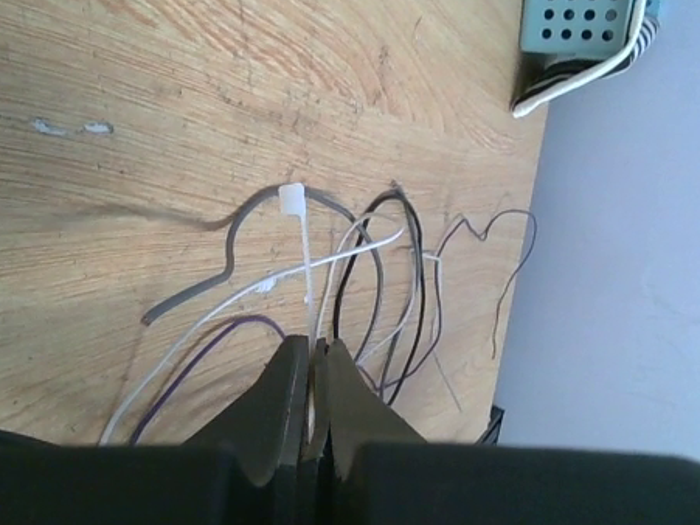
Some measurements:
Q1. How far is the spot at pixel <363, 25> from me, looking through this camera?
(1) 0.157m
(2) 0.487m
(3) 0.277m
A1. (3)

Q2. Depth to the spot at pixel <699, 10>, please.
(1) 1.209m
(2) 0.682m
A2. (2)

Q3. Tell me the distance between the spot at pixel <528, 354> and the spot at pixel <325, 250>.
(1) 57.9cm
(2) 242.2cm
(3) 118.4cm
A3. (1)

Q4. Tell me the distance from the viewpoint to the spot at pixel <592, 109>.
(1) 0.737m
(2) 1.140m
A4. (1)

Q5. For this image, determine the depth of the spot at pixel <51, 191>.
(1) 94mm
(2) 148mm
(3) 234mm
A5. (2)

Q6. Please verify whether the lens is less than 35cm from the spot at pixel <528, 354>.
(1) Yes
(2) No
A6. (2)

